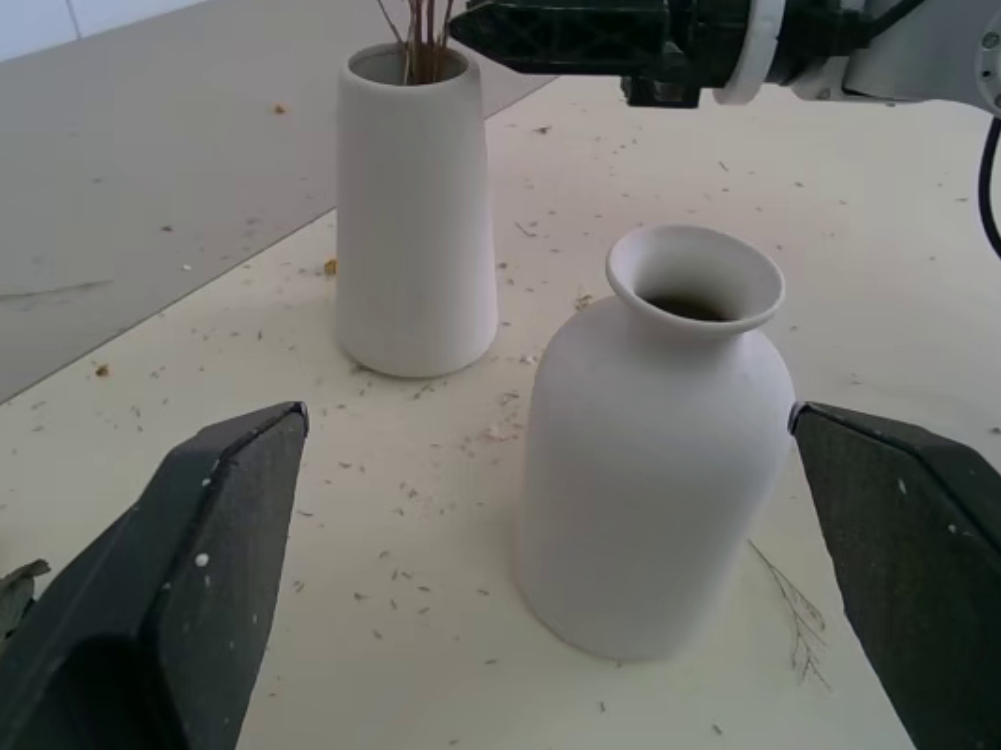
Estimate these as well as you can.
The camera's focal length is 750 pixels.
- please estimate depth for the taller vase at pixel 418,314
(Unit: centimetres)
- approximately 32.5 cm
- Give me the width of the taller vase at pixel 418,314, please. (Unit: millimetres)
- approximately 65 mm
